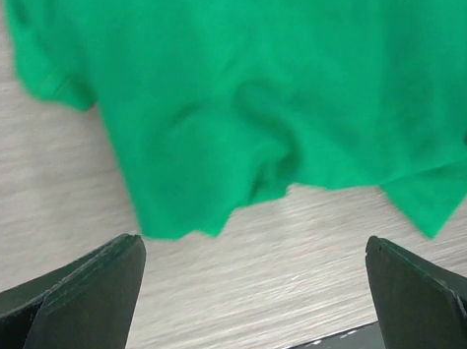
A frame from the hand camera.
Along the approach axis only, how far from the fingertips to the green cloth at 243,81?
A: 0.058 m
B: 0.270 m
C: 0.125 m
Answer: C
How far is the green cloth at 243,81 displaced sideways from the gripper fingers, in metres?
Answer: left 0.007 m
